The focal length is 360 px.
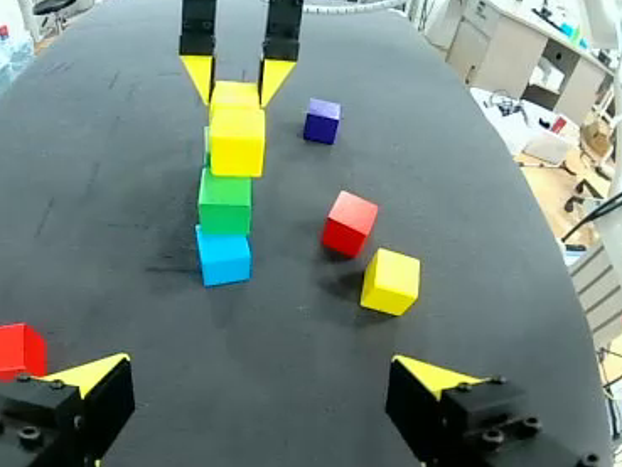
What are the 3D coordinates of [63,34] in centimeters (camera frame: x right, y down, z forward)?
(-42.4, -36.0, 44.1)

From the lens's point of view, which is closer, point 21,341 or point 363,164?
point 21,341

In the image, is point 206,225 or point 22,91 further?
point 22,91

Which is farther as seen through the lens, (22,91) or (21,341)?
(22,91)

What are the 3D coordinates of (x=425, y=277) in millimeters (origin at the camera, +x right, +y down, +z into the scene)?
(90, 34, 265)

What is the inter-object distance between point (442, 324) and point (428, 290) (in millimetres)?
28

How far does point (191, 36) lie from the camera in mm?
181

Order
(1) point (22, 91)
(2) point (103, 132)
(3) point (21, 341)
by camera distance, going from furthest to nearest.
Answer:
(1) point (22, 91)
(2) point (103, 132)
(3) point (21, 341)

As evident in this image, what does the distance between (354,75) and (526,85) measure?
79.55 inches

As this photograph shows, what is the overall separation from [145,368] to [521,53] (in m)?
2.19

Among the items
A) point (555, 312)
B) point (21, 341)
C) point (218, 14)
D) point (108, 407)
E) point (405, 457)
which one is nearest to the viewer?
point (108, 407)

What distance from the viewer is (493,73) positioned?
66.71 inches

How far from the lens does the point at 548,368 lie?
23.2 cm

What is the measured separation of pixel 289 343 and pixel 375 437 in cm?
8.2

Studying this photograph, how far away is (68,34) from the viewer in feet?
1.45

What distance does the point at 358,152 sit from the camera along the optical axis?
0.34 metres

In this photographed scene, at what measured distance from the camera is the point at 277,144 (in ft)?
1.07

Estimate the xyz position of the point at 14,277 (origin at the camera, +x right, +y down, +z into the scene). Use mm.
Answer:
(-217, 34, 193)

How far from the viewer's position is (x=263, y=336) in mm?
214

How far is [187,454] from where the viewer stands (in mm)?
161

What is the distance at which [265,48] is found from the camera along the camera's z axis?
0.20 meters

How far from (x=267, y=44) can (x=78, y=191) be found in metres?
0.20

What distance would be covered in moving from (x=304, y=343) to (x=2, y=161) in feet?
1.12
